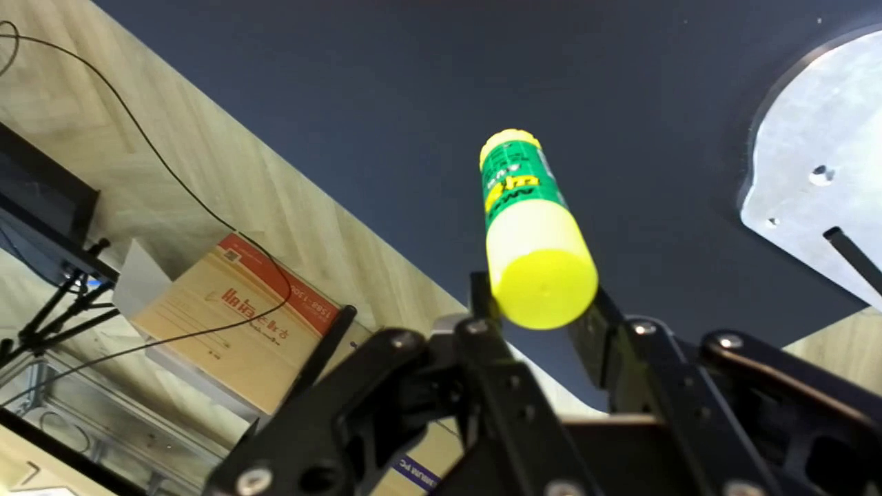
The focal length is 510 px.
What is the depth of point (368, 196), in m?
0.50
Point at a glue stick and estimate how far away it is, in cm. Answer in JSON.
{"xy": [541, 276], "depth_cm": 14.1}
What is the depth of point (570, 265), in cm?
14.0
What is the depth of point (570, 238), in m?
0.14
